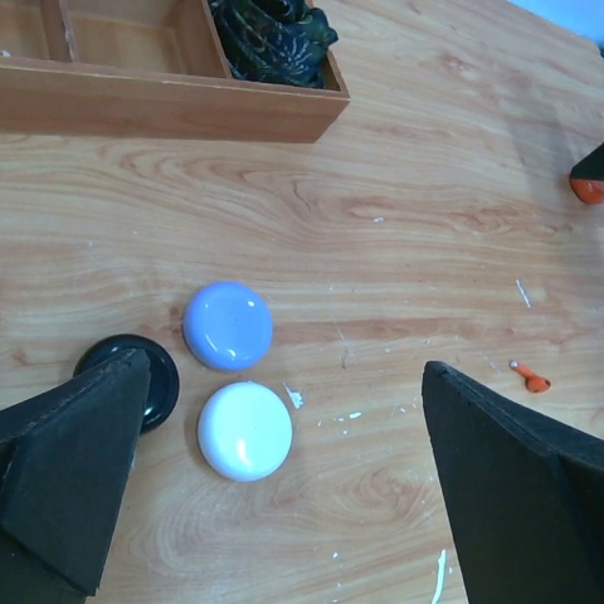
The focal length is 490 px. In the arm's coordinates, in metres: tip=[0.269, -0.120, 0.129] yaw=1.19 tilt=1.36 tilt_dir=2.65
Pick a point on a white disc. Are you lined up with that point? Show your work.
White disc: pixel (244, 430)
Where the gripper would land if lowered straight down: (175, 436)
Offset right in the picture ~ 0.029 m
Offset up in the picture ~ 0.002 m
Picture right, in the arm's axes = (cos(yaw), sin(yaw)) = (cos(1.19), sin(1.19)) = (0.372, 0.928)
Picture up, in the arm's axes = (-sin(yaw), cos(yaw)) = (-0.928, 0.372)
Move = offset right * picture right + offset up * picture up = 0.029 * (0.372, 0.928) + 0.002 * (-0.928, 0.372) = (0.009, 0.028) m
New position = tip + move = (0.269, -0.120) + (0.009, 0.028) = (0.278, -0.092) m
Length of the move = sqrt(0.009**2 + 0.028**2) = 0.029 m
Lined up (within 0.02 m)? 0.029 >= 0.02, so no
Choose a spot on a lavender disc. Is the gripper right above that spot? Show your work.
Lavender disc: pixel (228, 325)
Where the gripper would land if lowered straight down: (175, 436)
Offset right in the picture ~ 0.015 m
Offset up in the picture ~ 0.056 m
Picture right, in the arm's axes = (cos(yaw), sin(yaw)) = (cos(1.19), sin(1.19)) = (0.372, 0.928)
Picture up, in the arm's axes = (-sin(yaw), cos(yaw)) = (-0.928, 0.372)
Move = offset right * picture right + offset up * picture up = 0.015 * (0.372, 0.928) + 0.056 * (-0.928, 0.372) = (-0.046, 0.035) m
New position = tip + move = (0.269, -0.120) + (-0.046, 0.035) = (0.223, -0.085) m
Length of the move = sqrt((-0.046)**2 + 0.035**2) = 0.058 m
Lined up (within 0.02 m)? 0.058 >= 0.02, so no
